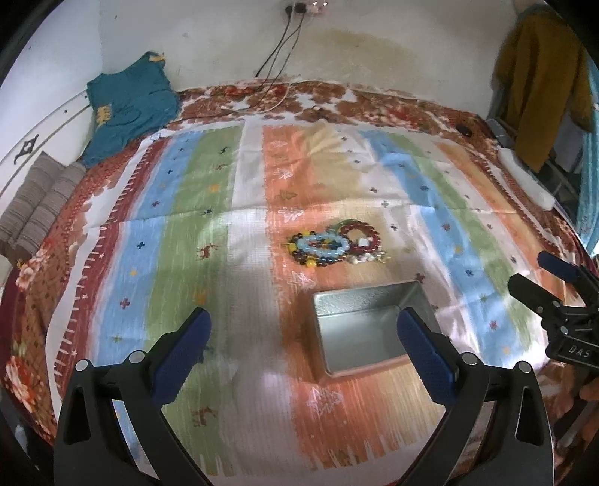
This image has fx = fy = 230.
In this picture, how far from the camera is the point at column 162, row 105?
a. 62.4 centimeters b. 106.5 centimeters c. 181.9 centimeters
=> a. 62.4 centimeters
Depth comparison between the striped cloth at column 210, row 209 and the empty tin at column 359, row 336: which is farther?
a. the empty tin b. the striped cloth
=> b. the striped cloth
How far away from the viewer does the point at column 281, row 420 sit?
a. 78.5 centimeters b. 39.3 centimeters c. 19.7 centimeters d. 9.9 centimeters
=> c. 19.7 centimeters
I'd like the distance from the camera to the point at column 355, row 389.
a. 12.2 centimeters b. 22.9 centimeters
=> b. 22.9 centimeters
Quick one: how much further out is the point at column 277, row 67 than the point at column 389, row 208?
a. 63.1 centimeters b. 19.1 centimeters c. 34.7 centimeters d. 114.7 centimeters
=> c. 34.7 centimeters
Quick one: the point at column 223, row 178 or the point at column 450, row 268, which is farther out from the camera?
a. the point at column 223, row 178 b. the point at column 450, row 268
=> a. the point at column 223, row 178
Measure how far the striped cloth at column 210, row 209 and the empty tin at column 359, row 336 are from each other.
a. 32.6 centimeters b. 18.3 centimeters c. 58.0 centimeters d. 103.3 centimeters
=> a. 32.6 centimeters
